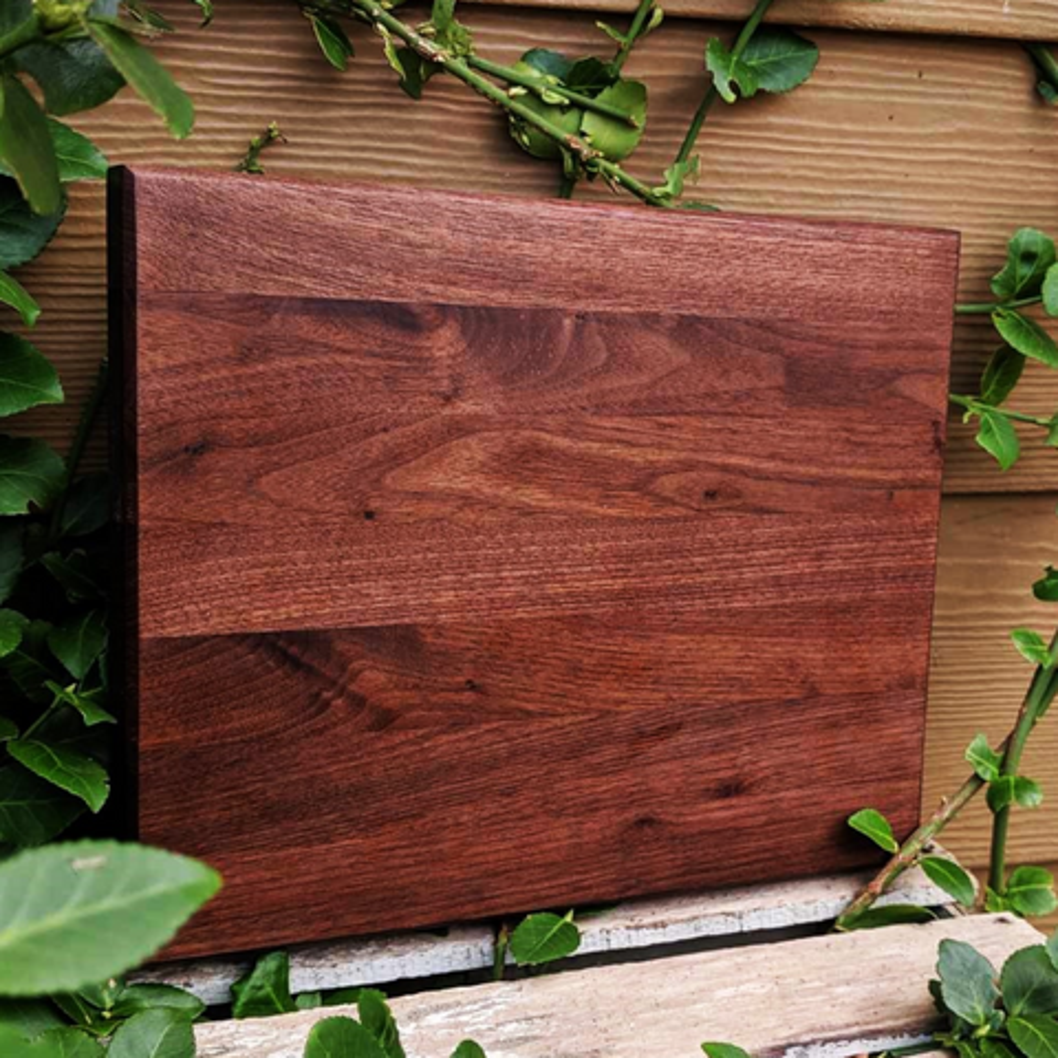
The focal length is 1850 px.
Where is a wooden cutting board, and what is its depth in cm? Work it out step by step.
Location: (514, 547)
Endpoints: (131, 560), (931, 527)
Apparent size = √((931 - 131)² + (560 - 527)²) = 801 px
Actual size ≈ 37.0 cm
Depth = focal length × actual size / apparent size = 1850 × 37.0 / 801 = 85.5 cm
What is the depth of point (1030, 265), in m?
1.003
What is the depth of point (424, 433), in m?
0.833
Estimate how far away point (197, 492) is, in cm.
79.7
